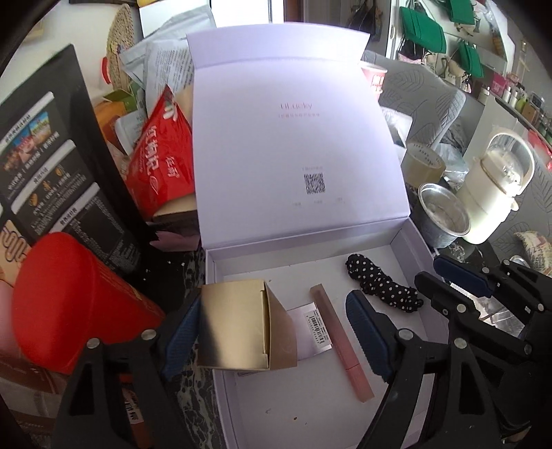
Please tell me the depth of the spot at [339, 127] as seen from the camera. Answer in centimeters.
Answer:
About 19.8 centimeters.
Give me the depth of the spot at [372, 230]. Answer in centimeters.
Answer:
About 21.1 centimeters.
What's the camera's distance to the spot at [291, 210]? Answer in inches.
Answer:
About 7.5 inches.
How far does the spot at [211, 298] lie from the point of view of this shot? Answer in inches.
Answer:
About 3.9 inches.
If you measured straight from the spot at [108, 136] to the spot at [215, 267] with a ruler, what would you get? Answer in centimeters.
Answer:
About 29.4 centimeters.
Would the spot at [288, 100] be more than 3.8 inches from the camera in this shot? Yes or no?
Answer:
Yes.
